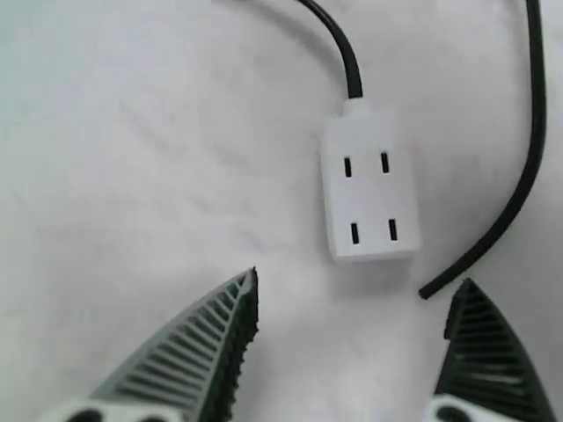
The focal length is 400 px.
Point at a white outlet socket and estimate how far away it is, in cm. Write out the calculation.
Location: (365, 198)
Edges: (359, 98), (377, 259)
Size in pixels = √((377 − 359)² + (259 − 98)²) = 162 px
True size ≈ 6.2 cm
Distance from the camera = focal length × true size ÷ size in pixels = 400 × 6.2 ÷ 162 = 15.3 cm
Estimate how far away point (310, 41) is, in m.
0.164
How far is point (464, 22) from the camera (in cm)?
15.2
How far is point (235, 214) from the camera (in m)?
0.165
